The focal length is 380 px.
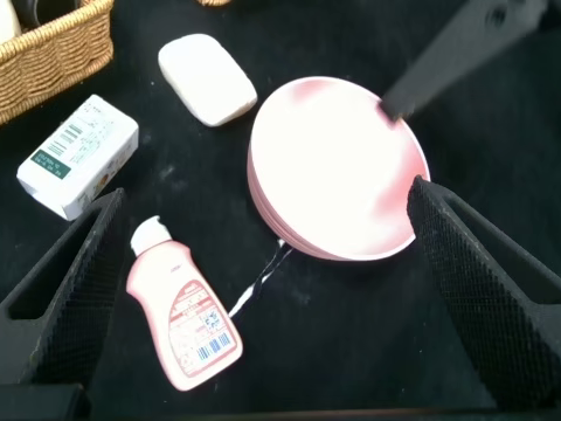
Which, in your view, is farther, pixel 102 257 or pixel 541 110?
pixel 541 110

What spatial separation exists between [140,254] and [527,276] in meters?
0.225

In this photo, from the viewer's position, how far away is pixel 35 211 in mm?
252

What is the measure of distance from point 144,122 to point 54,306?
0.265m

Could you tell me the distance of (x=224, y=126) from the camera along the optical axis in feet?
1.106

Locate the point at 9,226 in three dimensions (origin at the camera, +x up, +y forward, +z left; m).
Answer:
(-0.011, 0.242, 0.188)

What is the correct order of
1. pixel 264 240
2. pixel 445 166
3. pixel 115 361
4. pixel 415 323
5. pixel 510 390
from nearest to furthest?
pixel 510 390 → pixel 115 361 → pixel 264 240 → pixel 415 323 → pixel 445 166

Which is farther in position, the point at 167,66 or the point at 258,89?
the point at 258,89

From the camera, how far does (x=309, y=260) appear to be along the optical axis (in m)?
0.322

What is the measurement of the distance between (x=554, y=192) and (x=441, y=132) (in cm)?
16.4

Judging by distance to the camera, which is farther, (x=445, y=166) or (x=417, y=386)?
(x=445, y=166)

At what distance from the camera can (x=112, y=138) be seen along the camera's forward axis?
25.3 cm

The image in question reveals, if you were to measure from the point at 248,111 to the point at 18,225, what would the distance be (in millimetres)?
213

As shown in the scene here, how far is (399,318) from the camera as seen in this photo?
337mm

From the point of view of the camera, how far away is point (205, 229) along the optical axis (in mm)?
296

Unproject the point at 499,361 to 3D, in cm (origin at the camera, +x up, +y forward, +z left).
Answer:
(-3.2, 8.6, -4.6)

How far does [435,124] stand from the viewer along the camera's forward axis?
0.444m

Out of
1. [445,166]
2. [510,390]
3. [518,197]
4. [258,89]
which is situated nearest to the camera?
[510,390]

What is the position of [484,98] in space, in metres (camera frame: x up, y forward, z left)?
(0.139, 0.496, -0.251)

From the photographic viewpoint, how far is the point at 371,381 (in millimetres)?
308

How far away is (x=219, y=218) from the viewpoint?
0.304 meters

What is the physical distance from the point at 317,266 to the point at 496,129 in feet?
1.026

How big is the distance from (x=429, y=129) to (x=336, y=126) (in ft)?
0.502
